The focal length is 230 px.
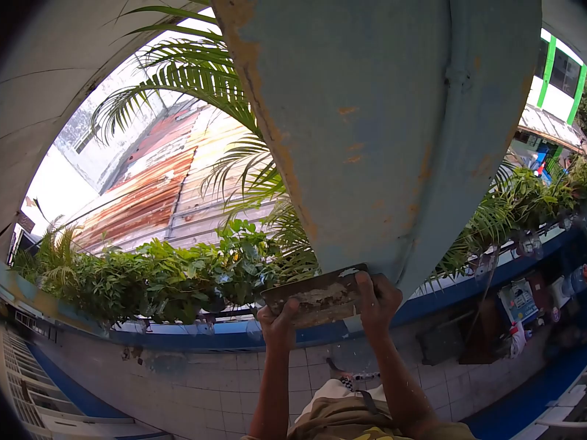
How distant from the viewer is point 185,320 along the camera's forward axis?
1.31m

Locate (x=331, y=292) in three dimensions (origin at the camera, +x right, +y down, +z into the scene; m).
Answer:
(0.066, 0.126, 0.378)

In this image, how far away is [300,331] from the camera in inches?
85.32

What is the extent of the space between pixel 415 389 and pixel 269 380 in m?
0.29

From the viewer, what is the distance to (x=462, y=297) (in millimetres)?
1311

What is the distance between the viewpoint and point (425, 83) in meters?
0.12

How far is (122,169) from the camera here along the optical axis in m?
5.88

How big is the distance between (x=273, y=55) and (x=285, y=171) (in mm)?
91

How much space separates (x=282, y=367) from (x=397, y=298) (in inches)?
10.46

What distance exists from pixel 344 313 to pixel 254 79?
15.39 inches

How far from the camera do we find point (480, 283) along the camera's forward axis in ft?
3.79

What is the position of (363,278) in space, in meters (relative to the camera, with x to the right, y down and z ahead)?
(0.114, 0.095, 0.347)

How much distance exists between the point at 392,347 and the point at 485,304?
166.1 cm

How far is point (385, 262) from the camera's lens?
1.196ft

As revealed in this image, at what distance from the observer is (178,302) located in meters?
1.16

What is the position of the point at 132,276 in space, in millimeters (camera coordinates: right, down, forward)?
(-1061, 350, 1163)

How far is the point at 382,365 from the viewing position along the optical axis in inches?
13.06
